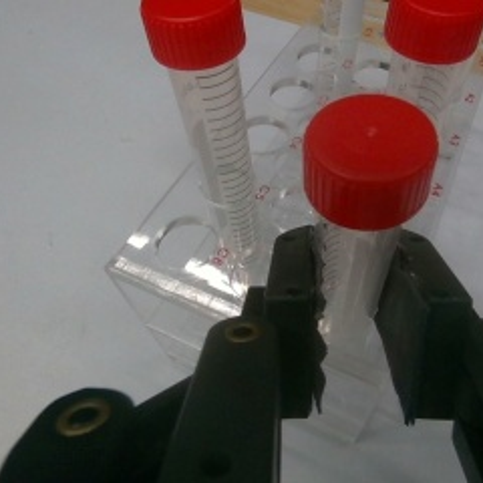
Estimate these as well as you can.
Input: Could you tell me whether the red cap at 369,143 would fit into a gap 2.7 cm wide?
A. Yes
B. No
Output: A
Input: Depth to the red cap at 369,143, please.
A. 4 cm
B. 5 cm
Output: B
